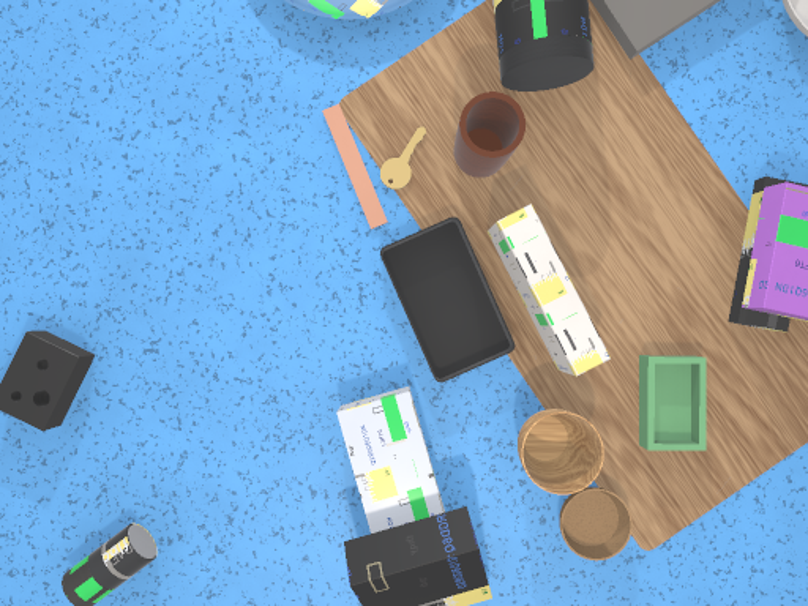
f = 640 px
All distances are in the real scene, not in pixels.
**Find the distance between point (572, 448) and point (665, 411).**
0.080 m

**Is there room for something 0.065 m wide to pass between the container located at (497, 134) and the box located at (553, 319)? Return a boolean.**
false

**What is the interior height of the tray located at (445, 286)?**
0.016 m

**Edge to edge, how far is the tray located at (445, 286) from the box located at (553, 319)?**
0.018 m

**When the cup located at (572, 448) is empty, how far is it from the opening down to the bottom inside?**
0.056 m

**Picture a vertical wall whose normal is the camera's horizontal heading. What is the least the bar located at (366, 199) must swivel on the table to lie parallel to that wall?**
68 degrees

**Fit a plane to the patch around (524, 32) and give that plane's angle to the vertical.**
54 degrees

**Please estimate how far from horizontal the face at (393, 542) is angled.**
47 degrees

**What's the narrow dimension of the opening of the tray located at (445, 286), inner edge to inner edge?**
0.064 m

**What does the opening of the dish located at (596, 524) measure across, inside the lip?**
0.052 m

